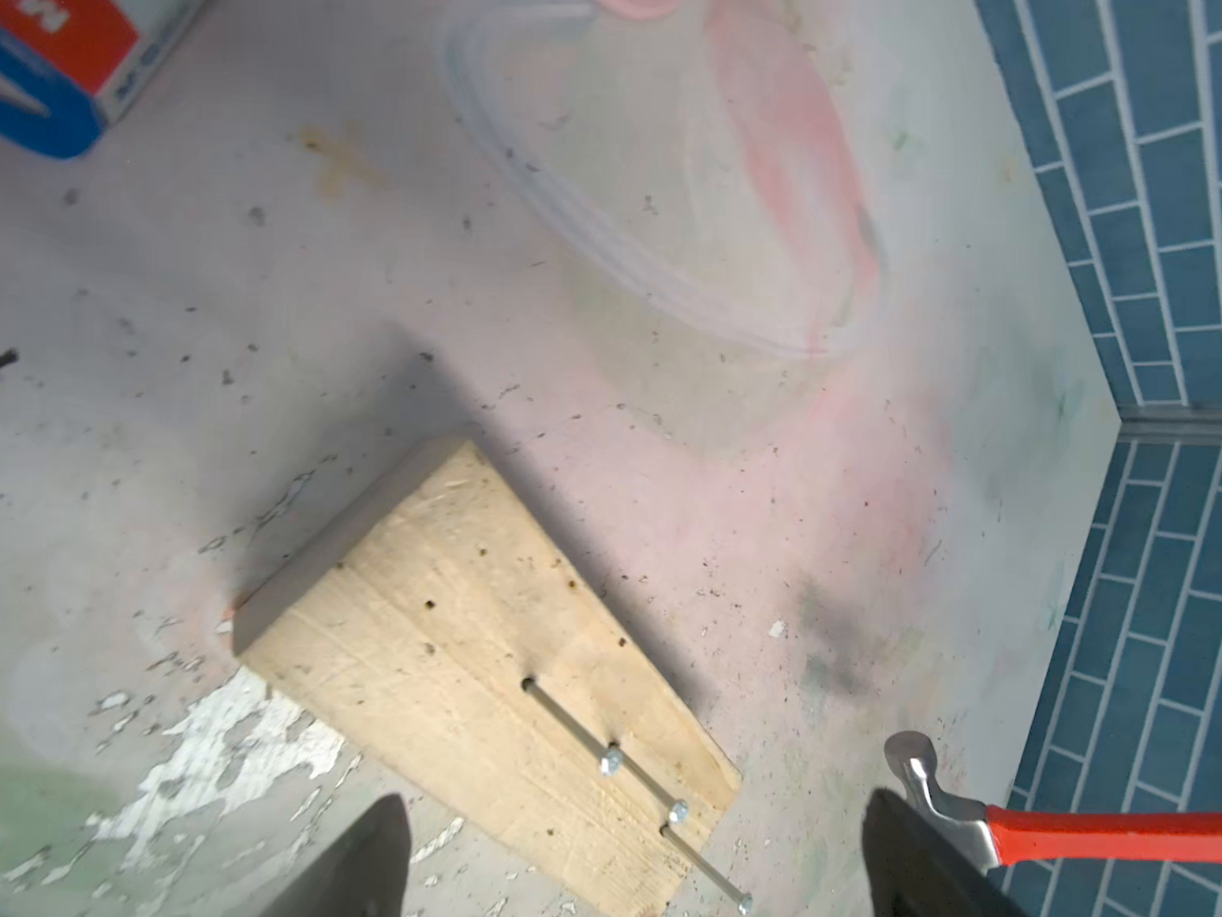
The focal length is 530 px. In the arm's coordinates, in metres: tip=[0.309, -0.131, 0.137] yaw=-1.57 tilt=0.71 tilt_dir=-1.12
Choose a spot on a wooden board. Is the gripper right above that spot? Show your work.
Wooden board: pixel (433, 602)
Where the gripper would land: (463, 636)
Error right in the picture ≈ -0.008 m
Error up in the picture ≈ 0.012 m
Picture right, in the arm's axes = (cos(yaw), sin(yaw)) = (cos(-1.57), sin(-1.57)) = (0.001, -1.000)
Picture up, in the arm's axes = (-sin(yaw), cos(yaw)) = (1.000, 0.001)
Move = error right × picture right + error up × picture up = -0.008 × (0.001, -1.000) + 0.012 × (1.000, 0.001) = (0.012, 0.008) m
New position = tip + move = (0.309, -0.131) + (0.012, 0.008) = (0.321, -0.123) m
Length of the move = √(0.012² + 0.008²) = 0.014 m
Lined up (within 0.02 m)? 0.014 < 0.02, so yes
